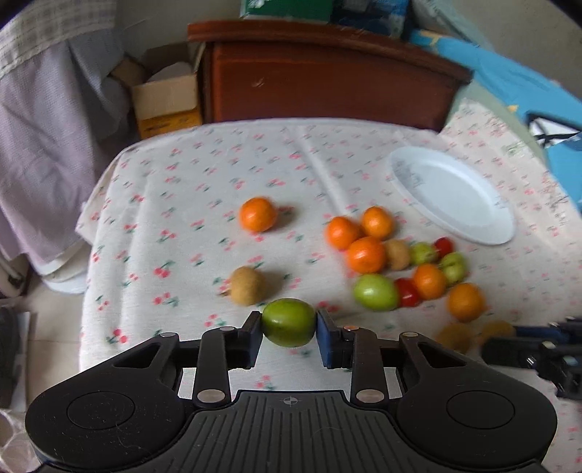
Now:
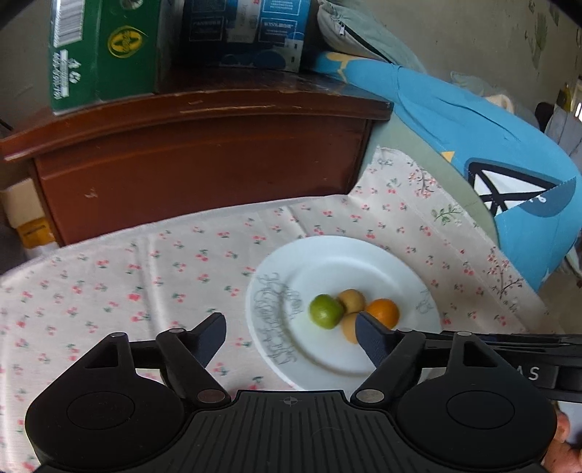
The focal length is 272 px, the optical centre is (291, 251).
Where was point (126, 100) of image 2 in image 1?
[308, 21]
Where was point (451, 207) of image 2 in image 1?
[516, 143]
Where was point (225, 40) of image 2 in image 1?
[341, 7]
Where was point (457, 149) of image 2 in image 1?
[520, 104]
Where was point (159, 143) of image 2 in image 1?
[322, 58]
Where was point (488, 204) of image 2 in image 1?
[540, 141]
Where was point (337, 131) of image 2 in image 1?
[436, 83]
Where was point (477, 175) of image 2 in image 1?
[533, 122]
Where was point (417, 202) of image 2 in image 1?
[492, 140]
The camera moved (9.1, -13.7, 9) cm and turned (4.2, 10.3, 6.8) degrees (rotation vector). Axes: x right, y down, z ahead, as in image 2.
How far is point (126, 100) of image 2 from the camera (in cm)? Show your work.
Match in image 1: (308, 21)
Lens distortion: too large to triangulate
Depth ≈ 18.7 cm
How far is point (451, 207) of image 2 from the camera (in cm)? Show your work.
Match in image 1: (516, 143)
Lens distortion: too large to triangulate
Depth ≈ 28.7 cm
